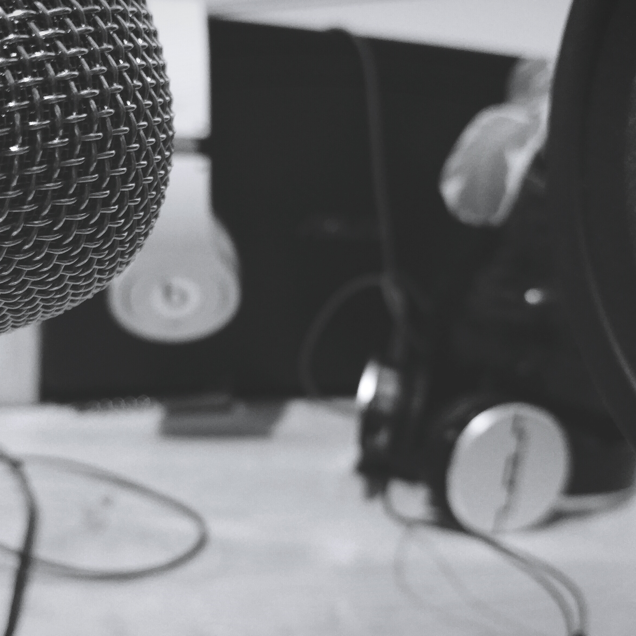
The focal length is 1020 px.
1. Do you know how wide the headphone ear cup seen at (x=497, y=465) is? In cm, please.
about 7.2 centimetres
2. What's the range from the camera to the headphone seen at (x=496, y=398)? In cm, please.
about 49.6 centimetres
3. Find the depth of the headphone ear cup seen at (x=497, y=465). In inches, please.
about 19.6 inches
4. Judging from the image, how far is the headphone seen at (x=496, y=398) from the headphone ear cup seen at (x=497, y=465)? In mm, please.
about 33 millimetres
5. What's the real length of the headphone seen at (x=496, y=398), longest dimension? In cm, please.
about 19.3 centimetres
